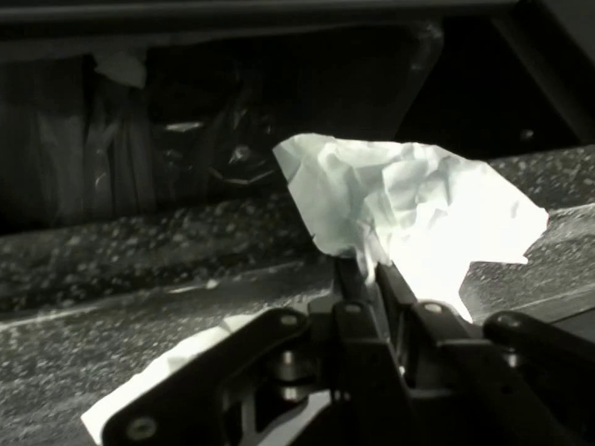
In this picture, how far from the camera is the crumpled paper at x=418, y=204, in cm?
About 16.5 centimeters.
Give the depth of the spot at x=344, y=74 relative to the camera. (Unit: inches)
I'd say 17.4 inches.
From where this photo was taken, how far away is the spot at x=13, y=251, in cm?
Approximately 16.0 centimeters.
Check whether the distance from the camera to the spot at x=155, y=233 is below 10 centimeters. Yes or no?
no
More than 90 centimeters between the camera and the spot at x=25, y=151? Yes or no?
no
